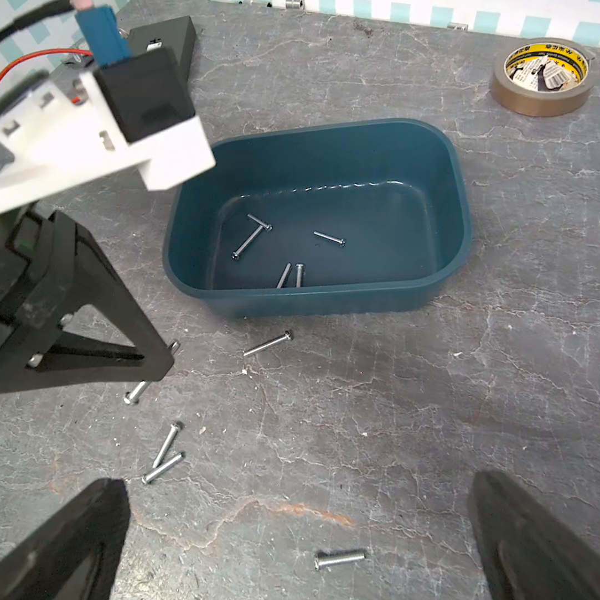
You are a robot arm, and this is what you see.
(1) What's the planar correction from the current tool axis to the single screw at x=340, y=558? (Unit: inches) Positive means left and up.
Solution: (-1.1, -6.8)
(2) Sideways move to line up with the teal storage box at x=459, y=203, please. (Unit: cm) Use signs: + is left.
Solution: -12.2
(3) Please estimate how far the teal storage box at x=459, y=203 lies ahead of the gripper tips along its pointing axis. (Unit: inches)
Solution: 8.8
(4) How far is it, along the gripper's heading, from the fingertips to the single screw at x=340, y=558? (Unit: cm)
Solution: 8.7
